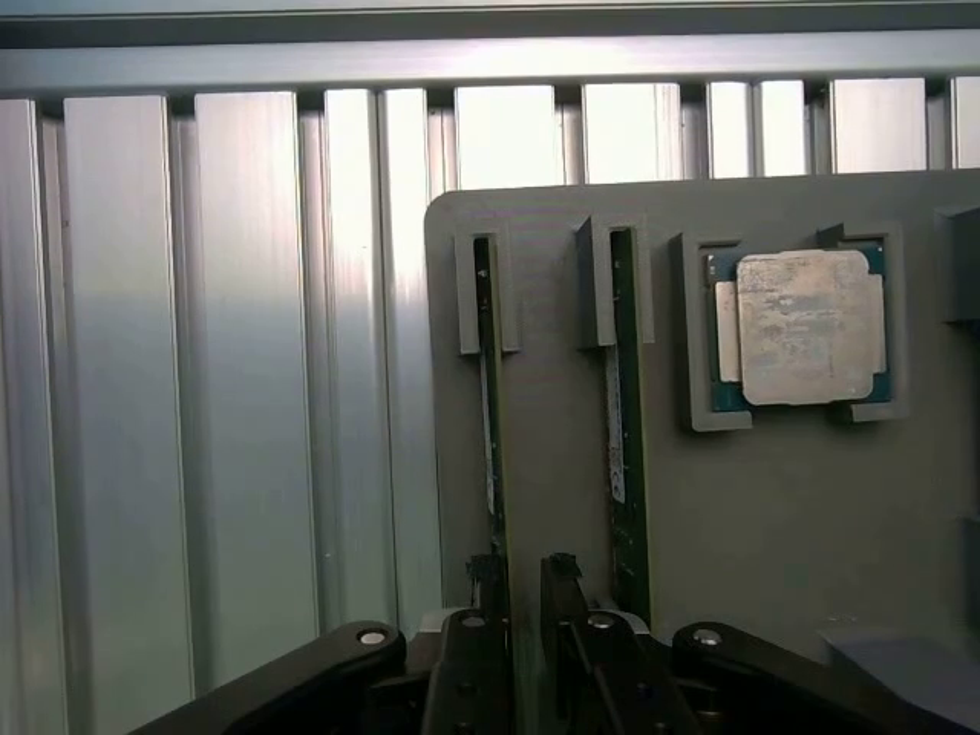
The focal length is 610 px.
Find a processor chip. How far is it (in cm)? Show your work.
Position in the image: (804, 325)
Endpoints: (717, 333), (883, 321)
Size in pixels = sqrt((883 - 717)^2 + (333 - 321)^2) = 166 px
Real size ≈ 4.8 cm
Depth = focal length * real size / size in pixels = 610 * 4.8 / 166 = 17.6 cm
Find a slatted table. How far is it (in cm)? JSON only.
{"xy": [231, 385], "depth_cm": 18.9}
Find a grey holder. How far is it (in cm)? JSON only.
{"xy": [552, 385], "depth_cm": 18.1}
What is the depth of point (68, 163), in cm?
18.8
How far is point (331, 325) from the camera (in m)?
0.190
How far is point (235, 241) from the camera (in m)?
0.189
